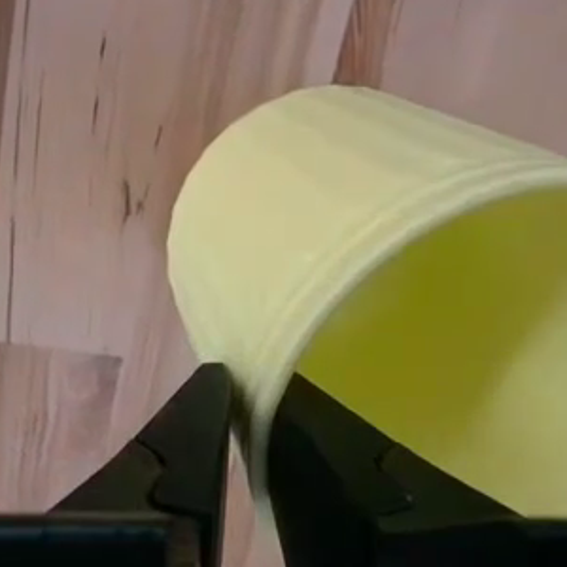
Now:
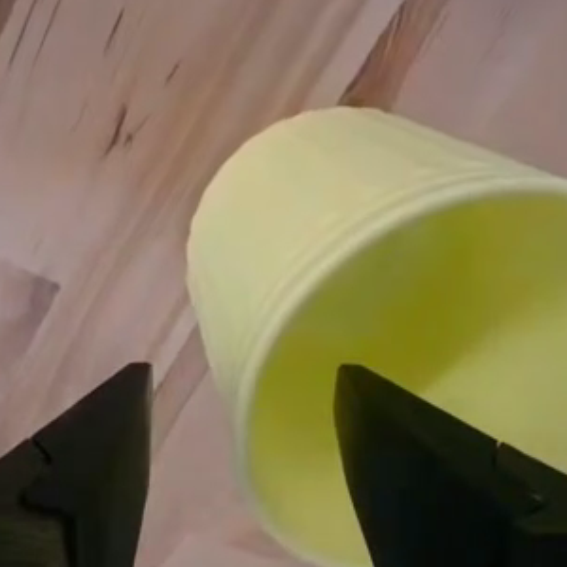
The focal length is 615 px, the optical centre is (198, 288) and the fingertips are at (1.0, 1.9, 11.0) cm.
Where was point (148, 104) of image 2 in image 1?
[145, 171]
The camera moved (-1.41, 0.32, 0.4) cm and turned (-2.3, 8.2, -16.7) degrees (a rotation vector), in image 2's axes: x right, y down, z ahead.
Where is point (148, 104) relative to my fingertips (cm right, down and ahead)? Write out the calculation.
In image 1: (145, 171)
Lens distortion: small
Corrected for the turn = (145, 171) rotated by (2.3, -8.2, 16.7) degrees = (96, 119)
Shift in x = 96 - 148 = -52 px
Pixels from centre = 96 - 198 = -102 px
Depth = (focal length * move right - pixels from centre * move ahead) / shift = (615 * (-1.41) - (-102) * 0.4) / (-52) = (-867.15 - (-40.8)) / (-52) = -826.35 / (-52) = 15.9 cm
Right of the camera = (x - centre x) * depth / focal length = (148 - 198) * 15.9 / 615 = -1.3 cm
Down from the camera = (y - centre y) * depth / focal length = (104 - 288) * 15.9 / 615 = -4.8 cm
Offset = (right, down, depth) - fingertips = (-1.3, -4.8, 15.9) - (1.0, 1.9, 11.0) = (-2.3, -6.7, 4.9) cm
Would the fingertips close on that exact spot? no
